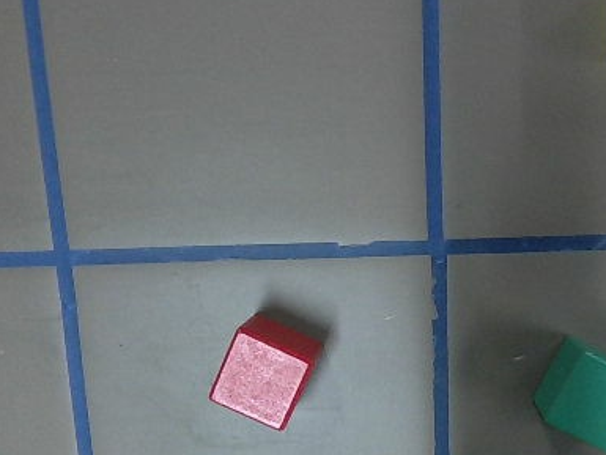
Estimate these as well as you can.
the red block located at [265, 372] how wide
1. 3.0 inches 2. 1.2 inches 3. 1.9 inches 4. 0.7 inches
3.
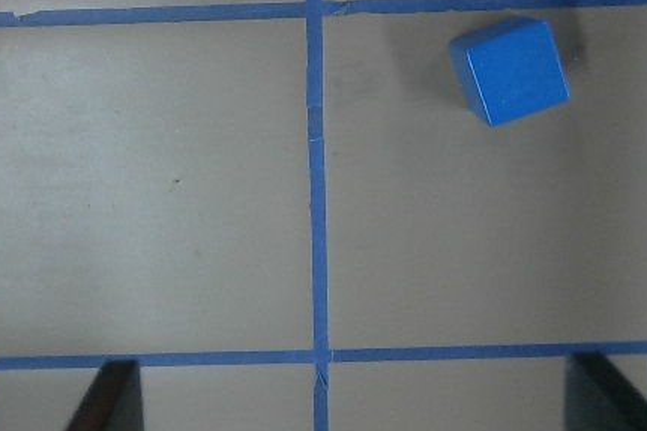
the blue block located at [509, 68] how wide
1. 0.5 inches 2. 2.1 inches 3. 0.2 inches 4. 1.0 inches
2.
